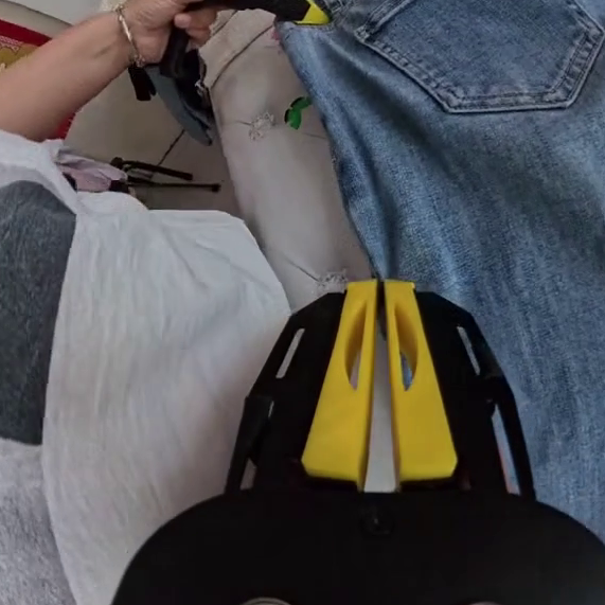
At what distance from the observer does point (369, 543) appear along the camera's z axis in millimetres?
42

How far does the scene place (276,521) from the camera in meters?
0.048

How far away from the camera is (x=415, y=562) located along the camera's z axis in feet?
0.121

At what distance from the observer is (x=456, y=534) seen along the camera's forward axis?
0.126ft

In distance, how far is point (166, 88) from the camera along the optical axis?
605mm

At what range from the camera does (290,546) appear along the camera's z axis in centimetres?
4.4
